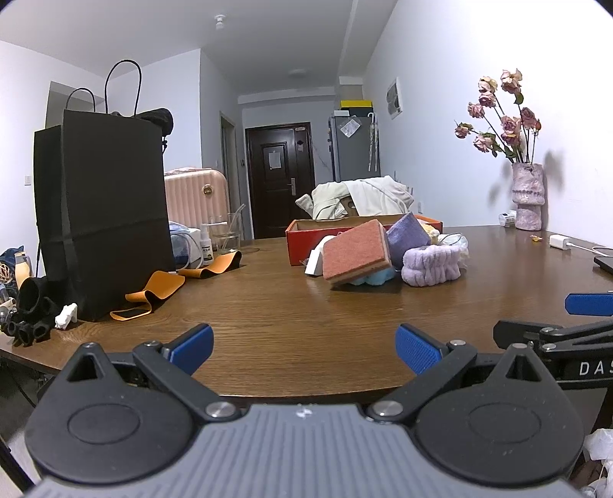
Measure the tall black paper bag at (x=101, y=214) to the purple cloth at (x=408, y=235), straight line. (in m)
About 0.477 m

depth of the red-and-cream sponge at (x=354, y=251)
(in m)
About 0.409 m

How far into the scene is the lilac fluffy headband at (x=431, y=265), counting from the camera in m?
About 0.392 m

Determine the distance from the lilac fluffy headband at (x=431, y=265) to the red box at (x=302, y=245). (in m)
About 0.261 m

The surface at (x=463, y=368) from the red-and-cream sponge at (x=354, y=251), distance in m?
About 0.336 m

